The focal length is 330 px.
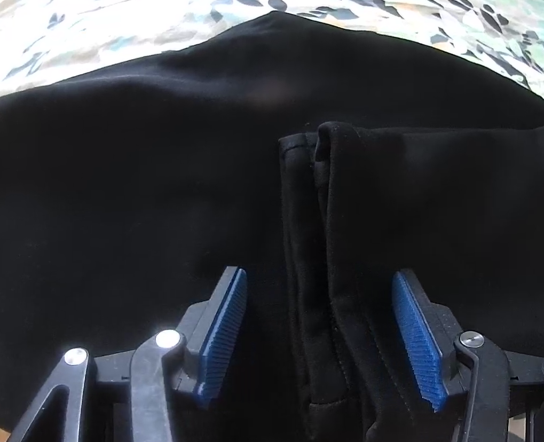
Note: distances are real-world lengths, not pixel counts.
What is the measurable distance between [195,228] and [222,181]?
0.02 meters

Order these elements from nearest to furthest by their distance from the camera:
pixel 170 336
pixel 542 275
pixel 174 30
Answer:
1. pixel 170 336
2. pixel 542 275
3. pixel 174 30

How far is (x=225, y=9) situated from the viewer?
0.772ft

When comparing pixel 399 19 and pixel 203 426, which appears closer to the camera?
pixel 203 426

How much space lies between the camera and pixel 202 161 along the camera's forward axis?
0.15 metres

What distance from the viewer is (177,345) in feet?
0.26

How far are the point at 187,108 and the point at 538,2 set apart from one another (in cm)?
55.6

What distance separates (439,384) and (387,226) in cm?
6.8

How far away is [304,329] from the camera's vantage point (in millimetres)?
113

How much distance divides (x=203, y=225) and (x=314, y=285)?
5.2cm

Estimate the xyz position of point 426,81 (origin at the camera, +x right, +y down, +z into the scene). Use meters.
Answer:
(0.088, -0.080, 0.162)

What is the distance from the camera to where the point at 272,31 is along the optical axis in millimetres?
180

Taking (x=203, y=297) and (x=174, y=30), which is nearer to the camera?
(x=203, y=297)

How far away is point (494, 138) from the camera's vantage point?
13.8 centimetres

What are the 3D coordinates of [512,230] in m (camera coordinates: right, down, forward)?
(0.111, 0.007, 0.124)

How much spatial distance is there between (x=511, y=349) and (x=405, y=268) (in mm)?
64

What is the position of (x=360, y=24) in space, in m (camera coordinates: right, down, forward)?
(0.068, -0.159, 0.226)

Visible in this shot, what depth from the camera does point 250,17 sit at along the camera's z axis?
0.23 m

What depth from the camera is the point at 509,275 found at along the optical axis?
0.12 m

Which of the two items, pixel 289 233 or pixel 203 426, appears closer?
pixel 203 426

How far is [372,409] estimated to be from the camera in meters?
0.09

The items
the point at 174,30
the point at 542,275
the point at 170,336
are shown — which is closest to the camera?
the point at 170,336

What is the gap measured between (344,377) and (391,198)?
2.75 inches
